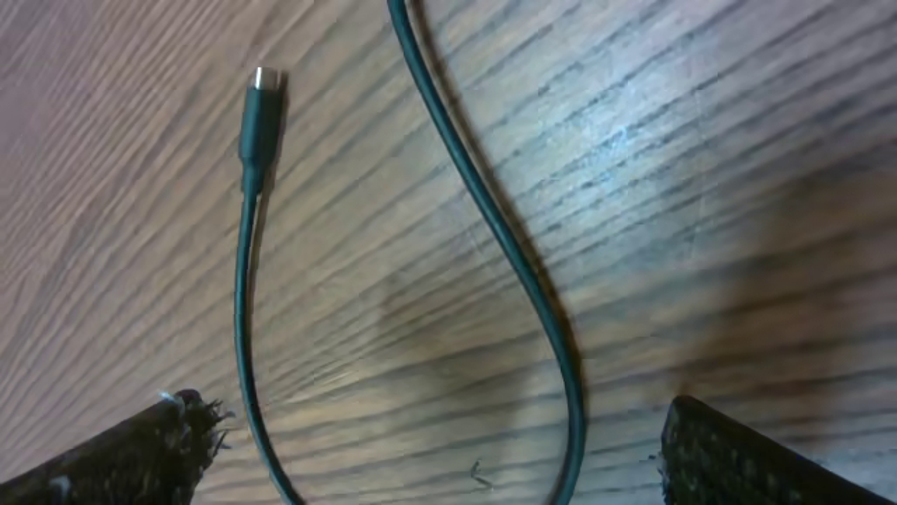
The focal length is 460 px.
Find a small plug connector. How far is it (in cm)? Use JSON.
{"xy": [262, 111], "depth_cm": 14.4}
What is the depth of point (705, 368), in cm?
10.4
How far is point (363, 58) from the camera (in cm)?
13.1
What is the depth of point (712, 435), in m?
0.08
